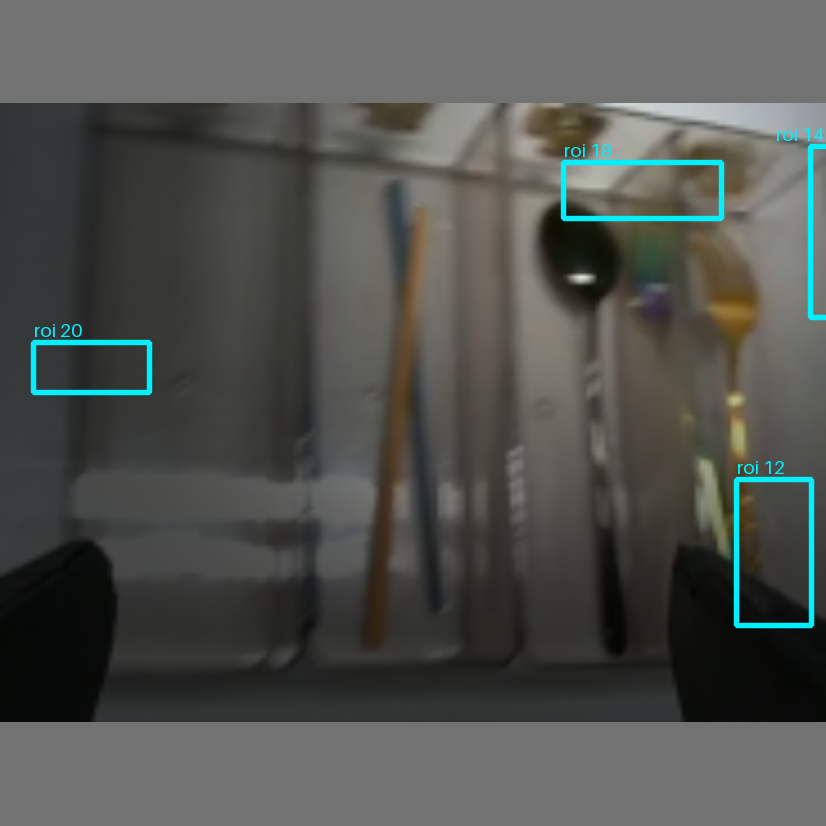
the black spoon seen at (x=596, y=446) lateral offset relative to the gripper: Right: 8cm
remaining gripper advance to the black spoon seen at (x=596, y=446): 21cm
